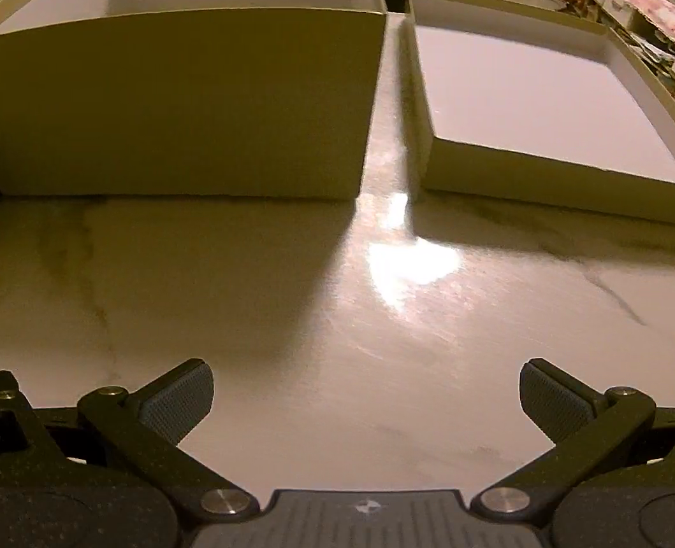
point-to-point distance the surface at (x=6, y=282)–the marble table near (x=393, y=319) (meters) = 0.216
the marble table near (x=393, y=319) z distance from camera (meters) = 0.228
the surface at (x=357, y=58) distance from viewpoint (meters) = 0.201
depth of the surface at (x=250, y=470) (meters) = 0.178
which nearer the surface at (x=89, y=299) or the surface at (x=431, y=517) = surface at (x=431, y=517)
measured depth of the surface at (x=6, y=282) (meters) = 0.223
